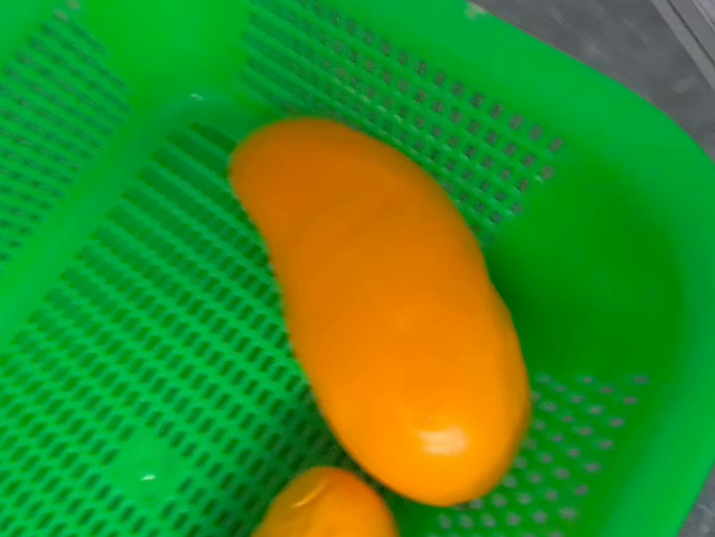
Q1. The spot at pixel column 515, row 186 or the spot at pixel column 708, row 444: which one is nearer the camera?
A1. The spot at pixel column 708, row 444

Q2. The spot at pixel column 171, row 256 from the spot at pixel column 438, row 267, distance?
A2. ~4.7 inches

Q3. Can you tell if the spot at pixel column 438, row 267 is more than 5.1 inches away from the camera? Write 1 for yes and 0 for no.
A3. 1

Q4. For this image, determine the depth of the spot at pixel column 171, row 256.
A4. ~10.6 inches

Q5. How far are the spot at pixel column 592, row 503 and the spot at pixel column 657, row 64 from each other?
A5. ~8.5 inches

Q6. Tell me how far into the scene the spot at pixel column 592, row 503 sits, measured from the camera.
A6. ~7.5 inches

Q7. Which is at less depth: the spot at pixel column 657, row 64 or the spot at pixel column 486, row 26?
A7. The spot at pixel column 486, row 26

